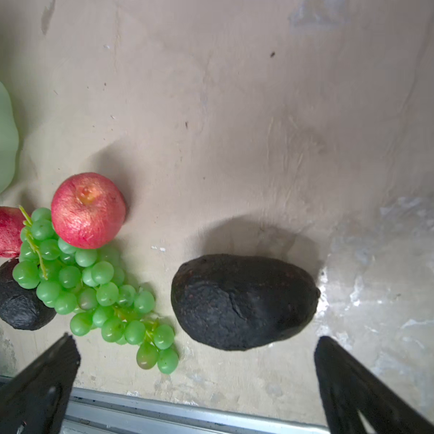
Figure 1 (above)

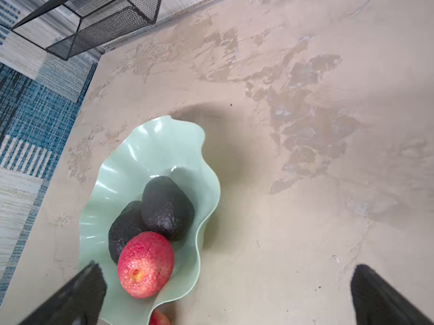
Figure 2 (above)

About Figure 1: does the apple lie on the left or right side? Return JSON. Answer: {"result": "left"}
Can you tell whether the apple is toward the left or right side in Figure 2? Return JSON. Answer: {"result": "left"}
